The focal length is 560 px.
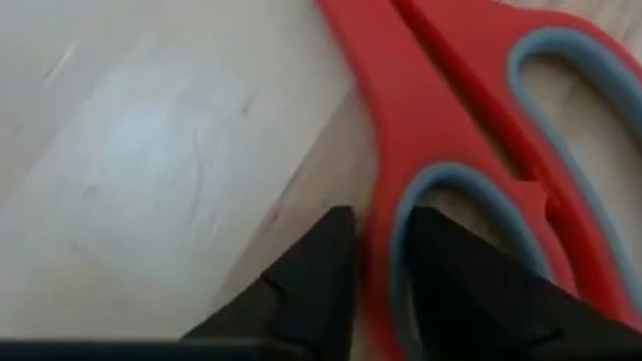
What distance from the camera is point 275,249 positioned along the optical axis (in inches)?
3.60

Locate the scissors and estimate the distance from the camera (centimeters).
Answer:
[503,151], 9.2 centimeters

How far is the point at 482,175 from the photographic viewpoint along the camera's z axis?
0.089 m

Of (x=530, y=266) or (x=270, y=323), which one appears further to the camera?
(x=530, y=266)

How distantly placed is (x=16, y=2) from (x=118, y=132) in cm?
3.0

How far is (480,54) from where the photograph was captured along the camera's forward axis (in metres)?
0.088

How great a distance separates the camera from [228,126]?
9.3 cm

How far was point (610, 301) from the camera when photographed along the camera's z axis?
8.6 centimetres

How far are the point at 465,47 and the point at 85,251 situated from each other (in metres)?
0.069

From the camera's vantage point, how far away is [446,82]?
0.303 ft

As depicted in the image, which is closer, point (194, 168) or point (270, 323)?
point (270, 323)

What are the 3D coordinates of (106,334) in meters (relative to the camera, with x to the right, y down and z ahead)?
(-0.034, 0.024, 0.090)

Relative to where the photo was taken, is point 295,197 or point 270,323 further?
point 295,197

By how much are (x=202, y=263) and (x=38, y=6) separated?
53mm

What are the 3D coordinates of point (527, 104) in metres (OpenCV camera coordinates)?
(0.033, -0.012, 0.088)

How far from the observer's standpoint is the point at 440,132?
8.9 centimetres

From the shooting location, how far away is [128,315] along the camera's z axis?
0.090 metres
